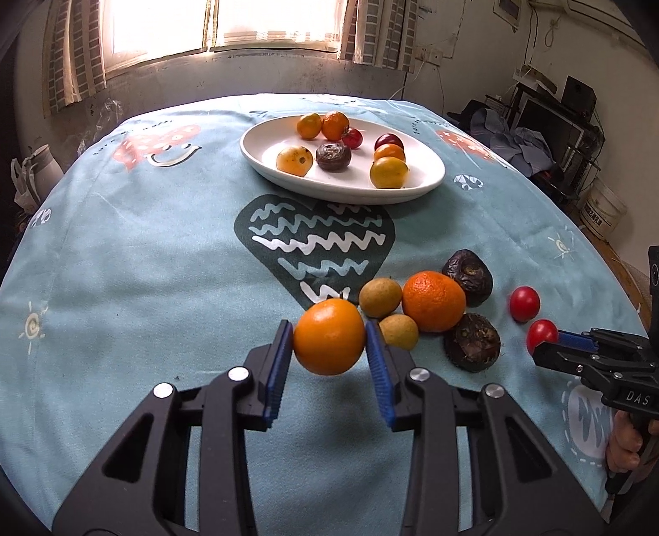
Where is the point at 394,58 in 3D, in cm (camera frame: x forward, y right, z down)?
(76.7, 27.0, -85.8)

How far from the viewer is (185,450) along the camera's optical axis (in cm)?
5.8

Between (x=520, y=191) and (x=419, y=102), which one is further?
(x=419, y=102)

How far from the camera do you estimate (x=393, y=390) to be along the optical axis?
0.08 metres

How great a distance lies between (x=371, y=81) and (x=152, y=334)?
4.174ft

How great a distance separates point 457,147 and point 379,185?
292mm

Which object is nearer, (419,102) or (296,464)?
(296,464)

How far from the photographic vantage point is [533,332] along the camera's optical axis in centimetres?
13.7

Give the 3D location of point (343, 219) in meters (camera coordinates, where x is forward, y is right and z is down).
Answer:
(0.230, 0.012, -0.044)

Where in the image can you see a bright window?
[228,21]

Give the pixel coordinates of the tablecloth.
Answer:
[140,267]

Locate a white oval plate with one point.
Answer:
(428, 179)

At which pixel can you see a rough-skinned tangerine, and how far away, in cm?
(433,301), 14.7 cm

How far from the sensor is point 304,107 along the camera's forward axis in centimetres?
43.9

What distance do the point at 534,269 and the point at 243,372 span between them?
0.28 metres

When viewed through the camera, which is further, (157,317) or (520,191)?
(520,191)

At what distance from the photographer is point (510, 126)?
1.12 metres

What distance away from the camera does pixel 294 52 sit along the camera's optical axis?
2.557ft

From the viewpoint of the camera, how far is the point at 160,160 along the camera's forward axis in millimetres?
258

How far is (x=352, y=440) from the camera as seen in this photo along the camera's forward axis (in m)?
0.12

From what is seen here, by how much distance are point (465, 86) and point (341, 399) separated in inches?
63.74
